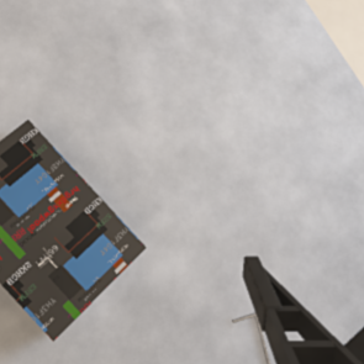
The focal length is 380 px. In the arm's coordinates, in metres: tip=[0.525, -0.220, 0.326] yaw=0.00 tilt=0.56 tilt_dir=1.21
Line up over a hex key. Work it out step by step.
Hex key: at (263, 344)
Spot straight below the gripper: (81, 249)
Offset right in the picture ≈ 0.195 m
Offset up in the picture ≈ -0.099 m
Picture right, in the arm's axes = (cos(yaw), sin(yaw)) = (cos(0.00), sin(0.00)) = (1.000, 0.000)
Picture up, in the arm's axes = (-sin(yaw), cos(yaw)) = (0.000, 1.000)
Move = offset right * picture right + offset up * picture up = 0.195 * (1.000, 0.000) + (-0.099) * (0.000, 1.000) = (0.195, -0.099) m
Target = tip + move = (0.525, -0.220) + (0.195, -0.099) = (0.720, -0.319) m
Length of the move = sqrt(0.195^2 + (-0.099)^2) = 0.219 m
Already lined up (within 0.02 m)? 0.219 >= 0.02, so no
